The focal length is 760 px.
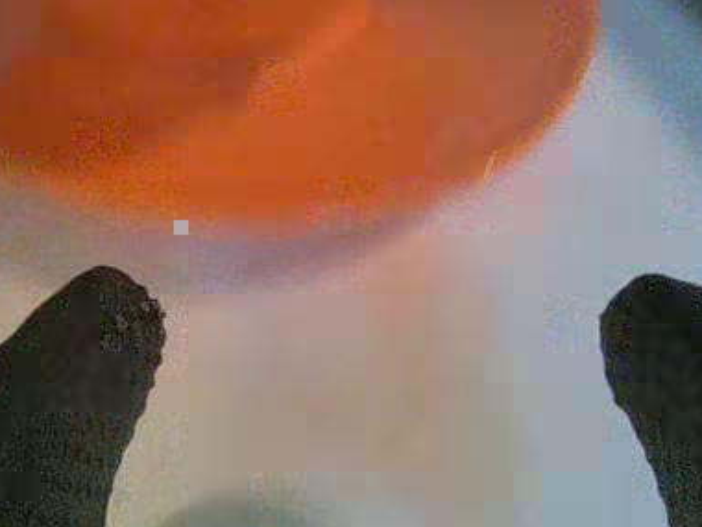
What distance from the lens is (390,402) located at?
142 mm

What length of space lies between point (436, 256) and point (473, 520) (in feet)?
0.19

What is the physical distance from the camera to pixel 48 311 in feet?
0.28

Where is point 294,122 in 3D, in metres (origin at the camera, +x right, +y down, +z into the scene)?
(-0.014, -0.034, 0.183)

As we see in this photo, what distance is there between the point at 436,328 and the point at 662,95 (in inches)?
4.26

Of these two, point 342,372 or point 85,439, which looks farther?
point 342,372

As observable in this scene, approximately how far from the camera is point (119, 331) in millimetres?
89

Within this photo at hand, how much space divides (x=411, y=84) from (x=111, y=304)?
0.411 feet

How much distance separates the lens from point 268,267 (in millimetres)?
160

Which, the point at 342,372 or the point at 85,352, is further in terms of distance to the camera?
the point at 342,372

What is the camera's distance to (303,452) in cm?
13.4

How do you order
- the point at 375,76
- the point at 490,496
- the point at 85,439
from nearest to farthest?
the point at 85,439 → the point at 490,496 → the point at 375,76

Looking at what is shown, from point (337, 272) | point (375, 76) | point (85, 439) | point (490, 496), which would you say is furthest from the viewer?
point (375, 76)

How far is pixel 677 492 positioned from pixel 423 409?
5.9 centimetres

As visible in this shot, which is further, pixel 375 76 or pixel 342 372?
pixel 375 76

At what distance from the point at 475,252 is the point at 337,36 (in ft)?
0.25

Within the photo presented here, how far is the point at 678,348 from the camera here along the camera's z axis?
0.09m

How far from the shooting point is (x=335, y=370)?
0.15m

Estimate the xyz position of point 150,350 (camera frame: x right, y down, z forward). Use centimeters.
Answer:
(-2.7, 1.2, 9.8)

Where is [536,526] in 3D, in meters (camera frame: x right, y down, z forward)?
(0.032, 0.045, 0.127)

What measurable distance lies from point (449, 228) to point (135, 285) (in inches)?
3.55

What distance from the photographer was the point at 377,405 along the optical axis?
142 millimetres

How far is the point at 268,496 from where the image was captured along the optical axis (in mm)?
128
